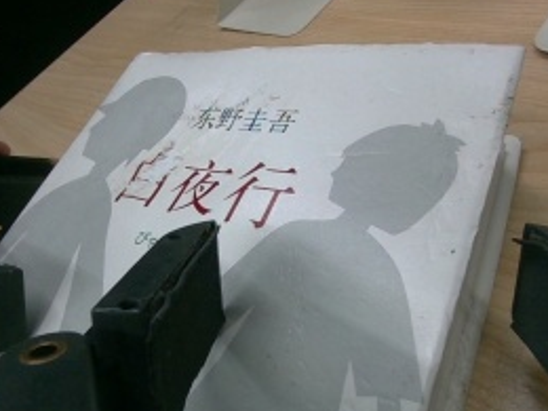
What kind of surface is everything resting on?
Things are resting on a light brown surface with a wood-grain look.

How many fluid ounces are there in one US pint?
There are 16 US fluid ounces in one US pint.

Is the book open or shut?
The book is shut.

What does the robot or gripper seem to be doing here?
Reaching for a book

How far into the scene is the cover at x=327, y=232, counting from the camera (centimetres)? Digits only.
10.1

